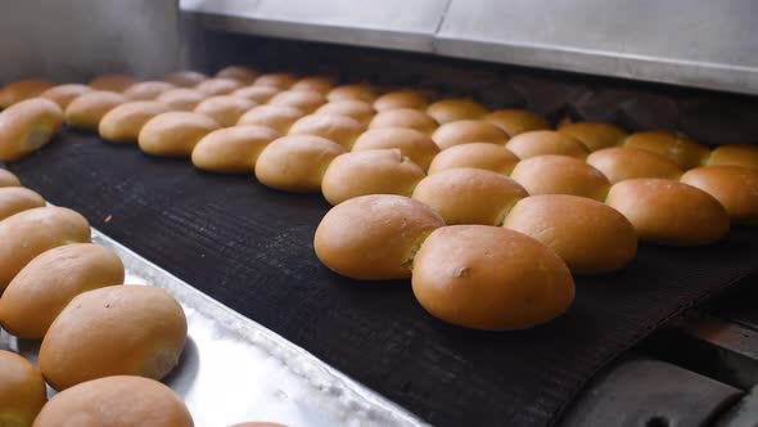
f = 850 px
**Question:** How far away from the viewer does the bread roll near x=490, y=278 sit?
**Answer:** I'd estimate 62.6 cm.

**Question:** Need to know the nearer one: the surface at x=608, y=331 or the surface at x=35, y=245.
**Answer:** The closer one is the surface at x=608, y=331.

**Question:** Is the surface at x=270, y=311 less than 200 cm from the camera?
**Answer:** Yes.

**Question:** How far away from the viewer does the surface at x=415, y=350 sit?
**Answer:** The surface at x=415, y=350 sits about 64.7 cm away.

**Question:** Checking: how far is the bread roll near x=490, y=278 from the surface at x=608, y=331?
**Answer:** ~10.1 cm

